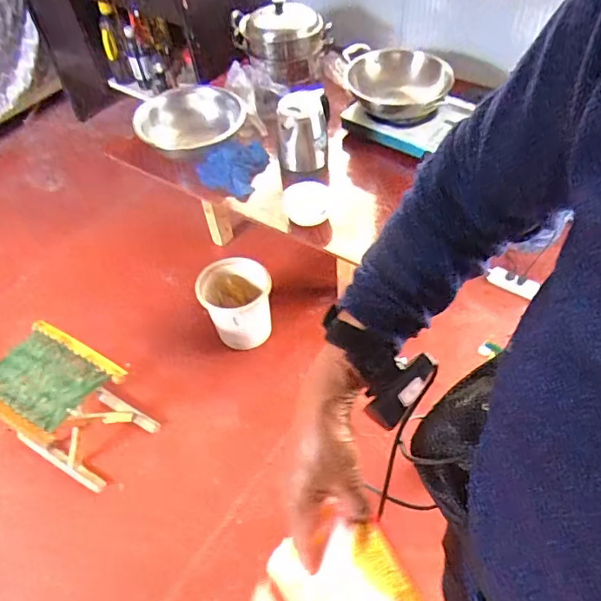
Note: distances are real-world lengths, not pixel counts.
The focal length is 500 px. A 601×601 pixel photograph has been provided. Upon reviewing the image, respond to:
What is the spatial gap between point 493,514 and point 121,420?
46.43 inches

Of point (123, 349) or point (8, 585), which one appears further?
point (123, 349)

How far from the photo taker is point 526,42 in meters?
1.913

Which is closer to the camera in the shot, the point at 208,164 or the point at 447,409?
the point at 447,409

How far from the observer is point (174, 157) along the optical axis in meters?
1.392

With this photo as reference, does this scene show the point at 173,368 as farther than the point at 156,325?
No

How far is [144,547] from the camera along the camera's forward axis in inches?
46.76

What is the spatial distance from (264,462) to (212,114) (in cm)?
100.1

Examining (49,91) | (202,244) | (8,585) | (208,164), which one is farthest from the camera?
(49,91)

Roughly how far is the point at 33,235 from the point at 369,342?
177.6 centimetres

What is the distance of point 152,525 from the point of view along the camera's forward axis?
122.4cm

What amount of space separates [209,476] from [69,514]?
13.69 inches

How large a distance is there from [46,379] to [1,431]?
339mm

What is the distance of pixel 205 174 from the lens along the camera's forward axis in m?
1.436

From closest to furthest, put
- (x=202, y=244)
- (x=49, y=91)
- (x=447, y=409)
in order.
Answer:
(x=447, y=409)
(x=202, y=244)
(x=49, y=91)

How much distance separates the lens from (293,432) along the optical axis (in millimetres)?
1335

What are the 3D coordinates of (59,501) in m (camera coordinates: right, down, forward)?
(-0.604, 0.511, 1.263)

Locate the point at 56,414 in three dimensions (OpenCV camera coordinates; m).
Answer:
(-0.518, 0.249, 1.092)

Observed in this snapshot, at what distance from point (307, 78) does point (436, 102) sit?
44.3 centimetres

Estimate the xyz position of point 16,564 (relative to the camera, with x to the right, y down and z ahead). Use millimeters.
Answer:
(-670, 627, 1177)

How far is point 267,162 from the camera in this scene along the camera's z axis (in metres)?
1.479

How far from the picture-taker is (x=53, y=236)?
187.4 cm

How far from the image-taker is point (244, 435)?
1380 millimetres
